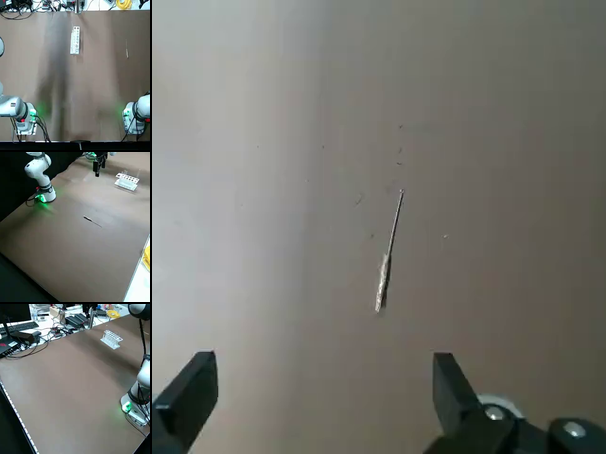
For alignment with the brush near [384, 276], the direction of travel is right.
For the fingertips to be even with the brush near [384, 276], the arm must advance 16.6 inches.
